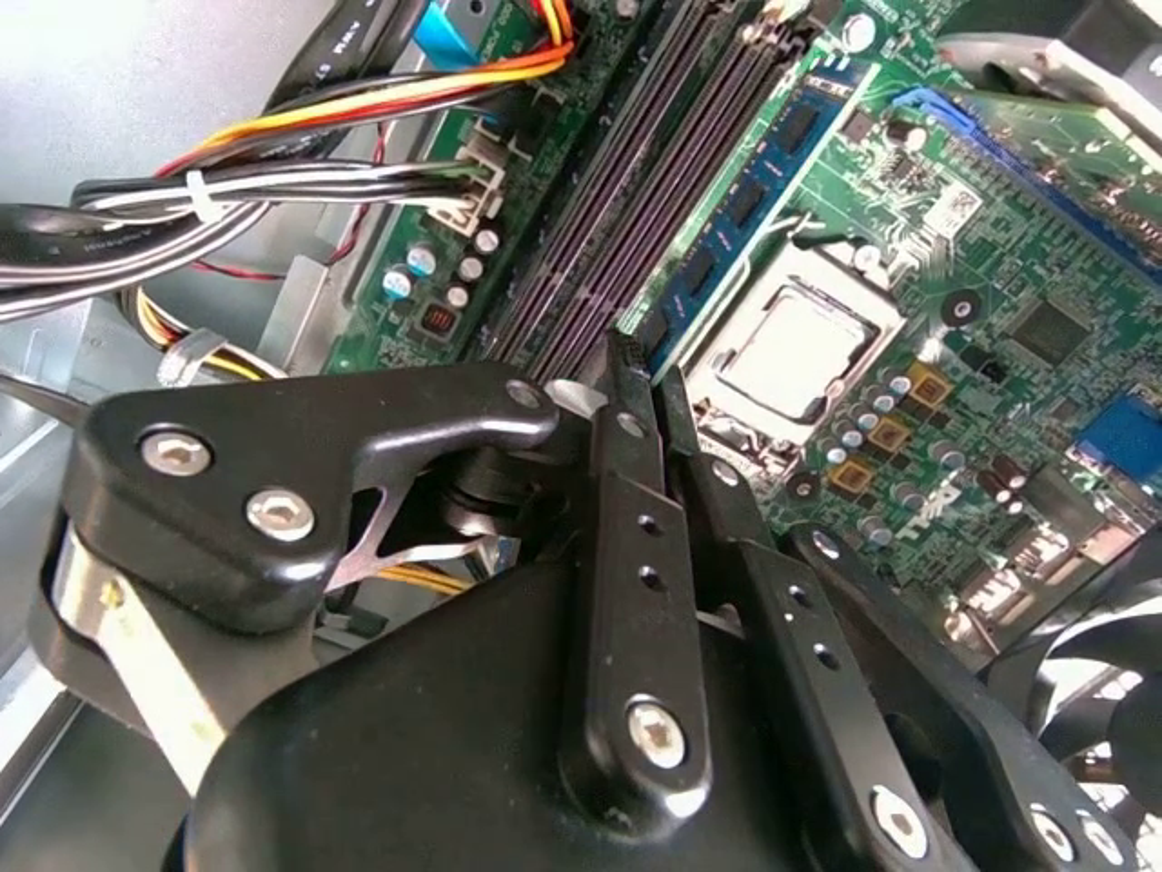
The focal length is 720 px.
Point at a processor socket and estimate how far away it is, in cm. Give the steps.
Position in the image: (805, 331)
Edges: (733, 416), (854, 273)
Size in the image = sqrt((854 - 733)**2 + (416 - 273)**2) = 187 px
Physical size ~ 5.4 cm
Depth = focal length * physical size / size in the image = 720 * 5.4 / 187 = 20.8 cm
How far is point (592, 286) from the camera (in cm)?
20.1
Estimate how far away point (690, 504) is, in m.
0.12
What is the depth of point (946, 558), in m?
0.26
